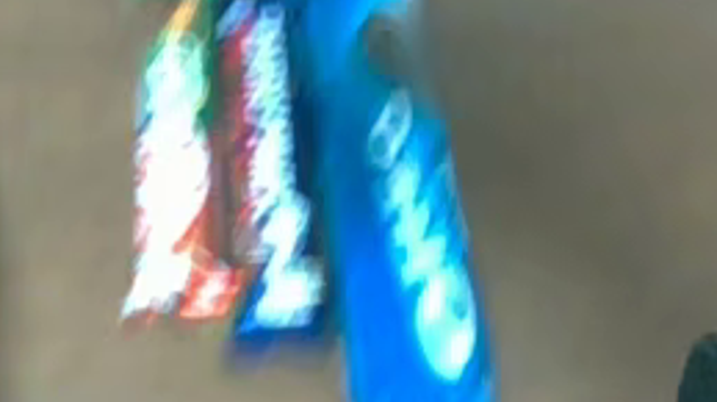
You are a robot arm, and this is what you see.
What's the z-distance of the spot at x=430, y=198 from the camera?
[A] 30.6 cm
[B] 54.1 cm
[A] 30.6 cm
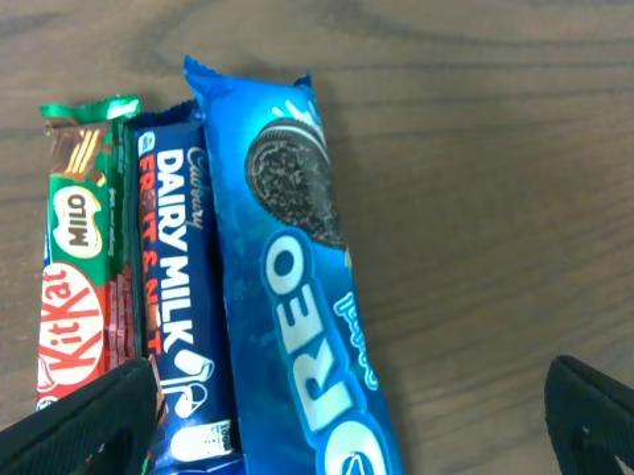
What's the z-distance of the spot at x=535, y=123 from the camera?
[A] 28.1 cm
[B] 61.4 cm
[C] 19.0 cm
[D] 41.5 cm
[C] 19.0 cm
